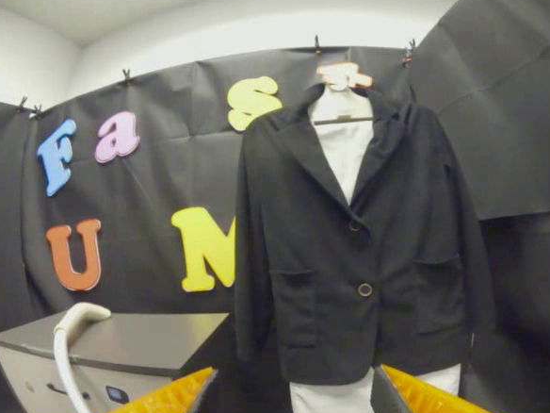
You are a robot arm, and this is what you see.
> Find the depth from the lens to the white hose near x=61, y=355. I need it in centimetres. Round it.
Approximately 34 centimetres.
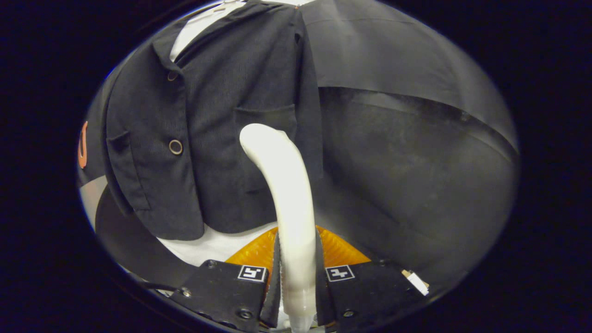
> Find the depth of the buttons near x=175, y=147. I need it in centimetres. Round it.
Approximately 15 centimetres.
